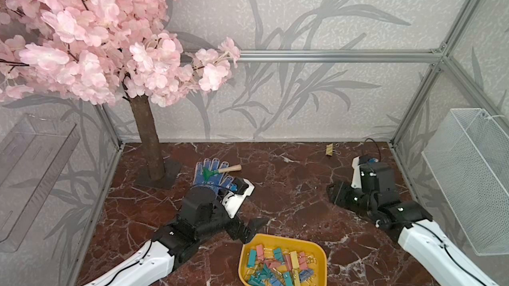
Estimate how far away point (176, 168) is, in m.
1.139
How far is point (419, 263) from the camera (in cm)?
53.2
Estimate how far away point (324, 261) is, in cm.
83.7
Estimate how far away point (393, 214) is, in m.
0.561
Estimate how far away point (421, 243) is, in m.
0.509
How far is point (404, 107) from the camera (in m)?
1.157
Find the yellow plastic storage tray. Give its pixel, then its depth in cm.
(290, 265), 87.3 cm
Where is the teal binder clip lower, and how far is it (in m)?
(252, 257), 0.889 m
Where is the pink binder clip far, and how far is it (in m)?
(302, 255), 0.884 m
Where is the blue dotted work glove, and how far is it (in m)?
(220, 178), 1.111 m
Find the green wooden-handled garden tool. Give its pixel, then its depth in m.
(208, 173), 1.120 m
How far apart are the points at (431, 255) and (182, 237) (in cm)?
45.8
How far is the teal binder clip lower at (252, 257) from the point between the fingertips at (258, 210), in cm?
19.9
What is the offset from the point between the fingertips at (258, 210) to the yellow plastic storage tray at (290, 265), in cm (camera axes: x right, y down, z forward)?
10.2, 18.1, 10.1
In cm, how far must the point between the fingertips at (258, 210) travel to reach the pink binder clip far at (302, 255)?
23.6
